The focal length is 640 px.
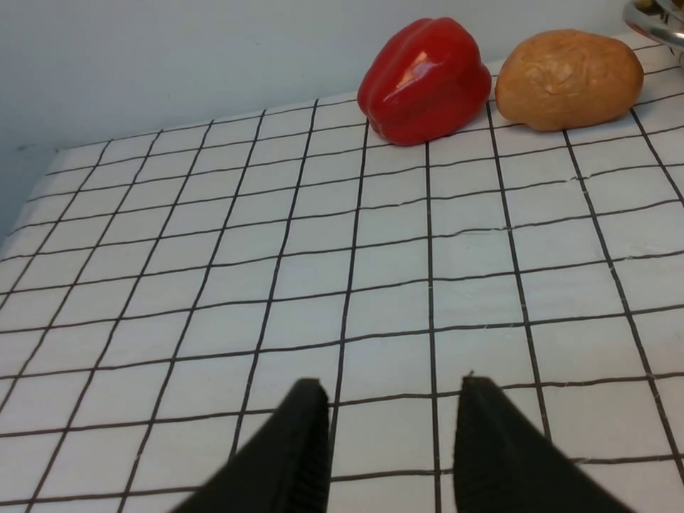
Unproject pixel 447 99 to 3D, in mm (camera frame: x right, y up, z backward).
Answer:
(76, 112, -457)

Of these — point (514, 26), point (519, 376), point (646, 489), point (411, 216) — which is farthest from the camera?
point (514, 26)

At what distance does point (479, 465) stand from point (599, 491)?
2.1 centimetres

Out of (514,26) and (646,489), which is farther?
(514,26)

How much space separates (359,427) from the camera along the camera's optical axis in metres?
0.303

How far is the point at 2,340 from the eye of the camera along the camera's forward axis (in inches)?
16.10

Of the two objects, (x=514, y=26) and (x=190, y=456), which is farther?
(x=514, y=26)

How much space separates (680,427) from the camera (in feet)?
0.875

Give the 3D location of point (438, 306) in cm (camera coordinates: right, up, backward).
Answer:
(5.3, -2.8, -35.1)

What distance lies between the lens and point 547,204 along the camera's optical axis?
39.8 cm

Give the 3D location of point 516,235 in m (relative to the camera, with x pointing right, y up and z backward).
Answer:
(0.105, 0.013, -0.381)

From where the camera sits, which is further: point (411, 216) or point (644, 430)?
point (411, 216)

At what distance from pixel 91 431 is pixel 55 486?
1.23 inches

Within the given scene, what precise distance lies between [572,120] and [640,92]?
4.7 centimetres

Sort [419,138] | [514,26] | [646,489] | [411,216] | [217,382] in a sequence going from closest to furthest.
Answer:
[646,489] < [217,382] < [411,216] < [419,138] < [514,26]

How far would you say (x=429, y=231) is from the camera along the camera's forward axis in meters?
0.402

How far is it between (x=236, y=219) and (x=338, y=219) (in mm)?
76

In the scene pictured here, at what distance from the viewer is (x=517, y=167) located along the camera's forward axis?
43.3 centimetres

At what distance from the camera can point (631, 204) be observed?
38.0 cm

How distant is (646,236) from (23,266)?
0.411 metres

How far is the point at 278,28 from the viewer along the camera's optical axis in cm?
54.3

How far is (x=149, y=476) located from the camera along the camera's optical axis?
1.014ft
